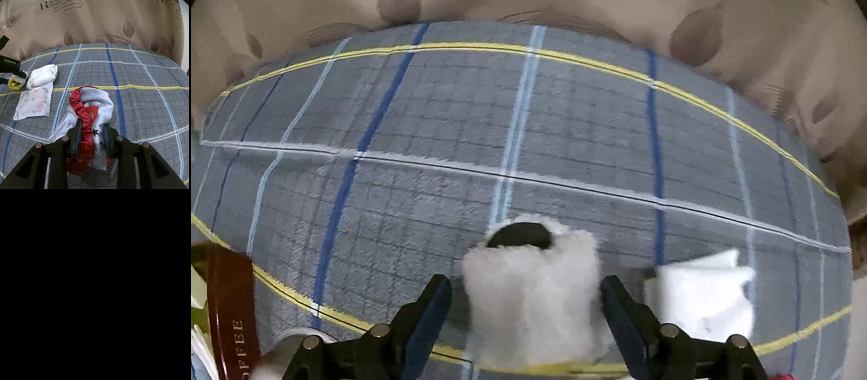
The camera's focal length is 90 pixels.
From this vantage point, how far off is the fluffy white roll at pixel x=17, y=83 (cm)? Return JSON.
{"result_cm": 19.1}
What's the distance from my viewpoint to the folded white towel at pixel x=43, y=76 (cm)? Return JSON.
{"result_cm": 18.1}
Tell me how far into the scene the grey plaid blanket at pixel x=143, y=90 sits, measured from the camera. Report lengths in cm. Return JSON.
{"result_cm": 16.9}
